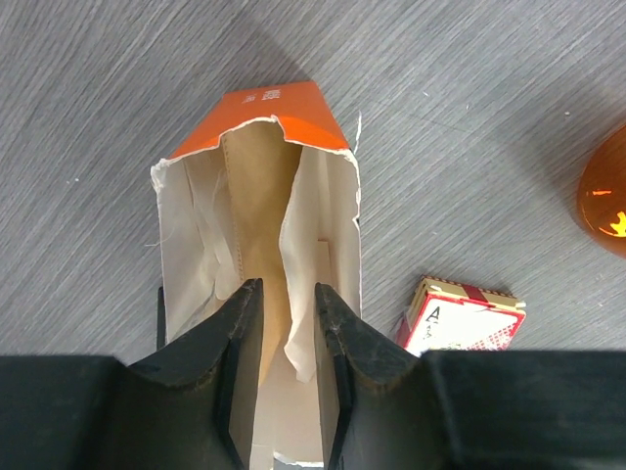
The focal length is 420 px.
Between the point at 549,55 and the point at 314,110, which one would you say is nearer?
the point at 314,110

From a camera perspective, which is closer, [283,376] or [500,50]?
[283,376]

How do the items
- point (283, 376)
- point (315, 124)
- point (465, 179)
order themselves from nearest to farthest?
1. point (315, 124)
2. point (283, 376)
3. point (465, 179)

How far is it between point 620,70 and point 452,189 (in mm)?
102

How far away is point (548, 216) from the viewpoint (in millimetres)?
264

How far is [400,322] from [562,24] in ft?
0.65

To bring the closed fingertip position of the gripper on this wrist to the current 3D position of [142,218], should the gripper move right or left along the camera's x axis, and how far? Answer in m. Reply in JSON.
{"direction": "left", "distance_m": 0.102}

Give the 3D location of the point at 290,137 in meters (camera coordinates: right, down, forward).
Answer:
(-0.006, -0.026, 0.113)

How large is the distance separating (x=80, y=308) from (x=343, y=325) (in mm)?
274

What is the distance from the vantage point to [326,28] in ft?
0.72

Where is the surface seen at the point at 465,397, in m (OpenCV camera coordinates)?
(0.012, 0.012, 0.032)

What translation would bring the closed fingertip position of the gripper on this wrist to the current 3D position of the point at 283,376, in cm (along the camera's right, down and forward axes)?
(-0.3, 4.1, 2.9)

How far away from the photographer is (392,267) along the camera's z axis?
283 mm

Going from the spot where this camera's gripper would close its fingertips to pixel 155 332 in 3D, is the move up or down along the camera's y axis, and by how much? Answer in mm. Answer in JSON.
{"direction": "down", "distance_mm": 55}

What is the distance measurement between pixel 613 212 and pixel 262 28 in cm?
21.9

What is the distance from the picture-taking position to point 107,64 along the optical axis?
9.01 inches

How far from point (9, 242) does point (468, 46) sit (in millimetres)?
314

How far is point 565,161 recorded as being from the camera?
0.25m

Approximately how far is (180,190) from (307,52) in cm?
13.6

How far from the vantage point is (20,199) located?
0.27m

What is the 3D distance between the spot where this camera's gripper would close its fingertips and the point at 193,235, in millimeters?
37

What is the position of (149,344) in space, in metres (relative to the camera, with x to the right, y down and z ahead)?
(-0.126, 0.084, 0.317)

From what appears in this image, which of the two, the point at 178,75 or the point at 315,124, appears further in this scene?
the point at 178,75

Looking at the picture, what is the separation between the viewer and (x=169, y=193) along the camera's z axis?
0.12 metres

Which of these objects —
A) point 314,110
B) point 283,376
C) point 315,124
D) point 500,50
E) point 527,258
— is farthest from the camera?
point 527,258

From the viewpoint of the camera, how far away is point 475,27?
21.9 cm

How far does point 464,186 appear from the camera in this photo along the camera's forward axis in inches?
10.12
